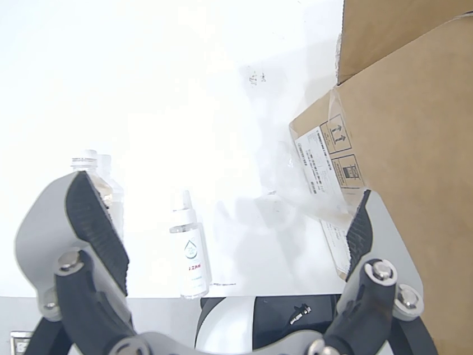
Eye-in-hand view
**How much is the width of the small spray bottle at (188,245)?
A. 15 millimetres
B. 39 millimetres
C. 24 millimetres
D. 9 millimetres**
B

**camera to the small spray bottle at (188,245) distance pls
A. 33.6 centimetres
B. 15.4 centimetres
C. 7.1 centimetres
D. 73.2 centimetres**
A

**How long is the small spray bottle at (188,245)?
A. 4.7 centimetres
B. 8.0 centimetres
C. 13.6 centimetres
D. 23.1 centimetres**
C

